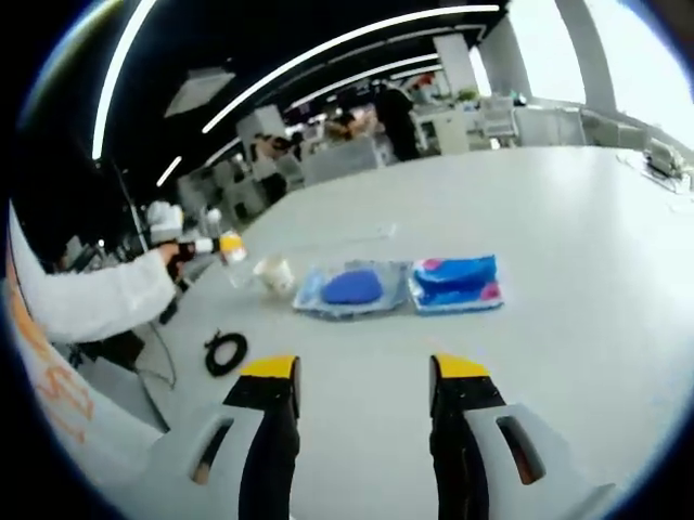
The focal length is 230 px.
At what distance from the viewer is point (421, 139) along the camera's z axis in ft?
8.63

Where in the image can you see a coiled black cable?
[226, 352]

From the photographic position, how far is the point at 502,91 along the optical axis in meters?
3.44

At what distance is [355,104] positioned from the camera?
2.85 meters

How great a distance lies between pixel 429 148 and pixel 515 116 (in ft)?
7.02

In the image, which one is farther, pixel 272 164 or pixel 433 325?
pixel 272 164

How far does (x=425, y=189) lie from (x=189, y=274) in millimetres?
1767

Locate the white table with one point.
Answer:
[564,217]

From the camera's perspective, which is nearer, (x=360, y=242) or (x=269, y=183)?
(x=360, y=242)

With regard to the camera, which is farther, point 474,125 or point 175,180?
point 175,180

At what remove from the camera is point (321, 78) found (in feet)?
13.08

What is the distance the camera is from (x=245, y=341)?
14.42 inches

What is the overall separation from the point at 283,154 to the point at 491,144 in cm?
296.0

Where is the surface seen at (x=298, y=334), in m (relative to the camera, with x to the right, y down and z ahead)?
(-0.100, 0.132, 0.353)

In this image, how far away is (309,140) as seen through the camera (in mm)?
3161

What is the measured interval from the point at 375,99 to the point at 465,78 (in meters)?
3.54

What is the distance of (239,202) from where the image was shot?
4162 mm

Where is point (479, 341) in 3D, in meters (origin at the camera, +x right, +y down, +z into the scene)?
(0.147, 0.107, 0.239)

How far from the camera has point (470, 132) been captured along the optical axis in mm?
2568
